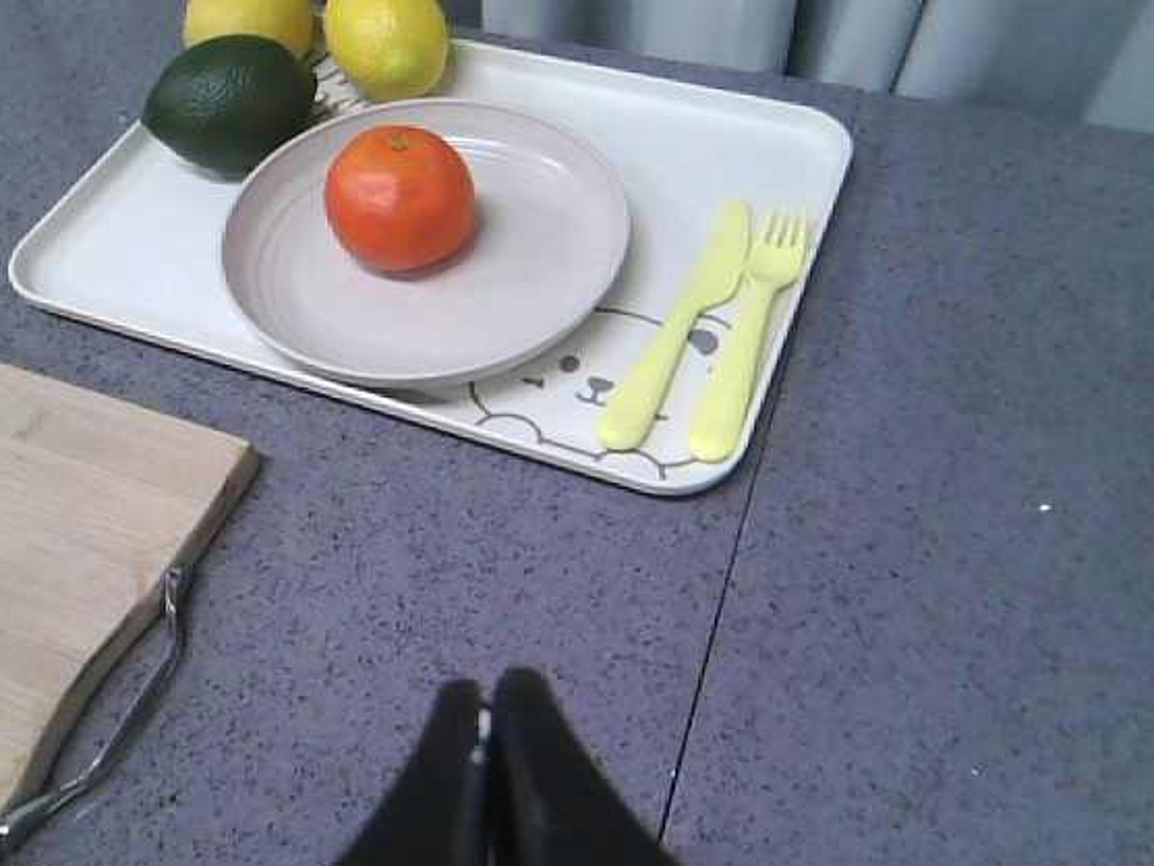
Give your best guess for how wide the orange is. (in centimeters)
6.9 centimeters
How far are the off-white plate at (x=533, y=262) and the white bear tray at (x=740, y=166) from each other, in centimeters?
12.8 centimeters
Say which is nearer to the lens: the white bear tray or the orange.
the orange
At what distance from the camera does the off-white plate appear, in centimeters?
50.8 centimeters
